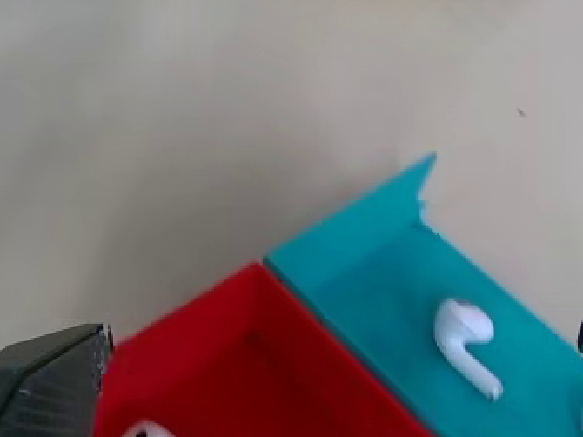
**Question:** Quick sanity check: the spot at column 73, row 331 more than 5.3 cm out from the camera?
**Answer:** yep

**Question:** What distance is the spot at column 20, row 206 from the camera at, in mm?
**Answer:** Close to 243 mm.

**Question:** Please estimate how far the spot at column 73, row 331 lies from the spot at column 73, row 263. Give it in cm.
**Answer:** Approximately 13.9 cm.

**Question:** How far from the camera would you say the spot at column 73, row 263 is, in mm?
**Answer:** Maybe 228 mm.

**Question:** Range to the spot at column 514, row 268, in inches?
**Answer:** The camera is 9.6 in from the spot at column 514, row 268.

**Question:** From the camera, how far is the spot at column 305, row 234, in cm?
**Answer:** Somewhere near 20.1 cm.

